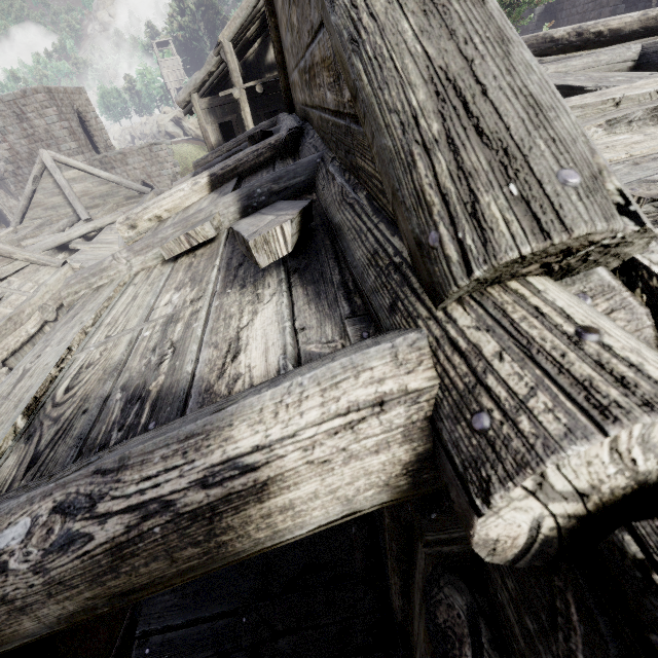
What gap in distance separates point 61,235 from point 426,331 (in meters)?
18.5

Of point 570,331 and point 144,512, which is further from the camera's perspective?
point 144,512

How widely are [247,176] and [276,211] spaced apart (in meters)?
2.54

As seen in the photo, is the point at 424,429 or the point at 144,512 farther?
the point at 144,512

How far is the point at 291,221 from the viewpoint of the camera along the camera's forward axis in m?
1.27

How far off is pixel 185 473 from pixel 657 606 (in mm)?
822

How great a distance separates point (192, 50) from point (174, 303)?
2984 inches

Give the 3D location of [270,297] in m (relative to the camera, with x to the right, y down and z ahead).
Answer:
(-0.26, -0.14, 1.47)

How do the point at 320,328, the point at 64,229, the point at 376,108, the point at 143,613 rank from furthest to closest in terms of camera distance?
the point at 64,229, the point at 143,613, the point at 320,328, the point at 376,108

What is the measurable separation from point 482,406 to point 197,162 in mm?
8925

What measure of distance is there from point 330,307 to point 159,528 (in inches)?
32.2

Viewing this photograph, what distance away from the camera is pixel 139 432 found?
1117mm

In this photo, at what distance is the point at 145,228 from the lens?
4168 millimetres

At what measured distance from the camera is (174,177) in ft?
87.5

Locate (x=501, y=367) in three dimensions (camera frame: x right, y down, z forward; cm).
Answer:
(30, 7, 57)

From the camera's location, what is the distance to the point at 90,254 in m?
12.7

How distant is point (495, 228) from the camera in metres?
0.61

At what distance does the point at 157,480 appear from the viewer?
76 cm

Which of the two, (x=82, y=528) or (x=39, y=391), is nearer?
(x=82, y=528)

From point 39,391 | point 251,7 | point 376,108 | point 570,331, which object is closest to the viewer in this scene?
point 570,331

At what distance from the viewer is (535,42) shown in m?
6.90

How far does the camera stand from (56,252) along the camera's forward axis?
48.0 feet

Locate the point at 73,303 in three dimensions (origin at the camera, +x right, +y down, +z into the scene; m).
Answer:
(-2.08, -0.21, 2.68)
